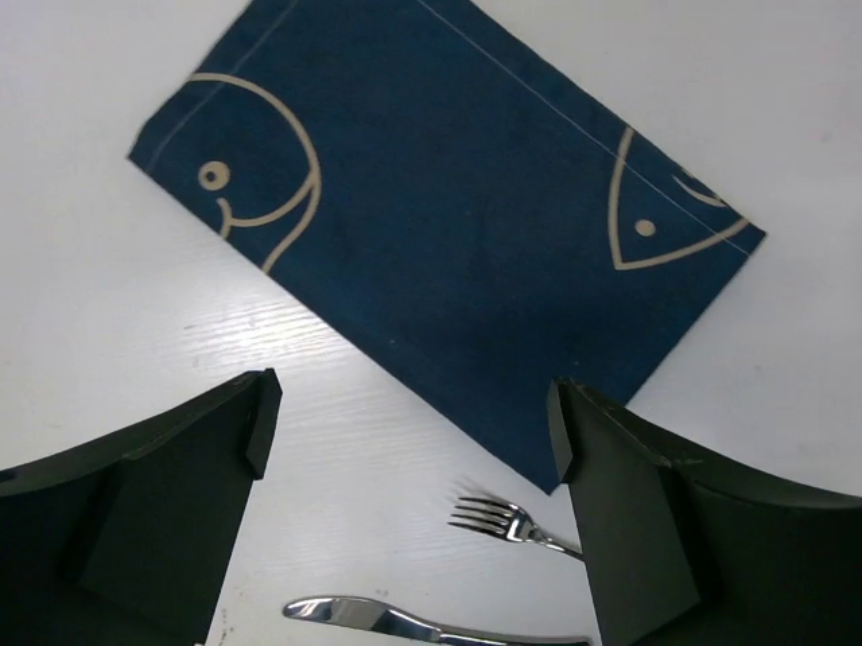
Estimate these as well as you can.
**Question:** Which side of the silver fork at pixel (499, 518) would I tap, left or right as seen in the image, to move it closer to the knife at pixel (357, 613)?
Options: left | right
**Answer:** right

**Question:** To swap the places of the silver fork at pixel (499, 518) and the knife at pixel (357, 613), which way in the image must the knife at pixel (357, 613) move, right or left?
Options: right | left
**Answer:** right

